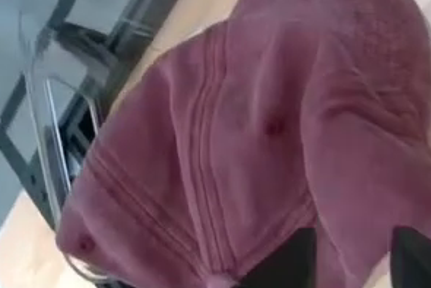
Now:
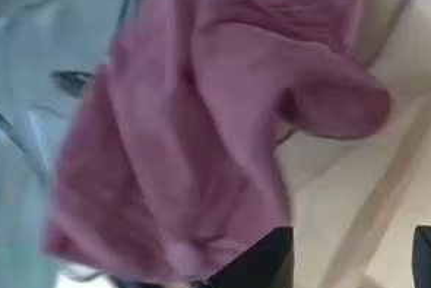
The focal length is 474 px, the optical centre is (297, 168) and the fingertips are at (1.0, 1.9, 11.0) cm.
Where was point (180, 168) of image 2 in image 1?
[240, 210]
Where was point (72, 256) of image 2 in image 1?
[91, 258]
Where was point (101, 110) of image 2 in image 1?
[151, 117]
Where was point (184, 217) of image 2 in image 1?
[230, 253]
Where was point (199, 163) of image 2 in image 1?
[259, 209]
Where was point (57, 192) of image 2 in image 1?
[84, 191]
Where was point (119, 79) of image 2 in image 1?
[185, 103]
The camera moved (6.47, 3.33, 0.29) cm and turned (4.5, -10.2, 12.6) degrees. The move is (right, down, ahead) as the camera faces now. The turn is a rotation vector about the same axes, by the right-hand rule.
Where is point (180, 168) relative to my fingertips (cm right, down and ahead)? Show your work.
Match in image 1: (240, 210)
Lens distortion: small
Without the rotation = (240, 210) rotated by (-4.5, 10.2, -12.6) degrees = (339, 250)
Parallax in x = 339 − 180 = 159 px
Pixels from centre = 339 − 297 = 42 px
Depth = (focal length × move right − pixels from centre × move ahead) / parallax = (474 × 6.47 − 42 × 0.29) / 159 = (3066.78 − 12.18) / 159 = 3054.6 / 159 = 19.2 cm
Right of the camera = (x − centre x) × depth / focal length = (180 − 297) × 19.2 / 474 = -4.7 cm
Down from the camera = (y − centre y) × depth / focal length = (168 − 168) × 19.2 / 474 = 0.0 cm
From the fingertips = (right, down, depth) − fingertips = (-4.7, 0.0, 19.2) − (1.0, 1.9, 11.0) = (-5.7, -1.9, 8.2) cm
Would closing now pinch that exact spot? no
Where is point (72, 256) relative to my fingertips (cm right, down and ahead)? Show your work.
Match in image 1: (91, 258)
Lens distortion: small
Without the rotation = (91, 258) rotated by (-4.5, 10.2, -12.6) degrees = (208, 324)
Parallax in x = 208 − 72 = 136 px
Pixels from centre = 208 − 297 = -89 px
Depth = (focal length × move right − pixels from centre × move ahead) / parallax = (474 × 6.47 − (-89) × 0.29) / 136 = (3066.78 − (-25.81)) / 136 = 3092.59 / 136 = 22.7 cm
Right of the camera = (x − centre x) × depth / focal length = (72 − 297) × 22.7 / 474 = -10.8 cm
Down from the camera = (y − centre y) × depth / focal length = (256 − 168) × 22.7 / 474 = 4.2 cm
From the fingertips = (right, down, depth) − fingertips = (-10.8, 4.2, 22.7) − (1.0, 1.9, 11.0) = (-11.8, 2.3, 11.7) cm
Would closing now pinch that exact spot? no
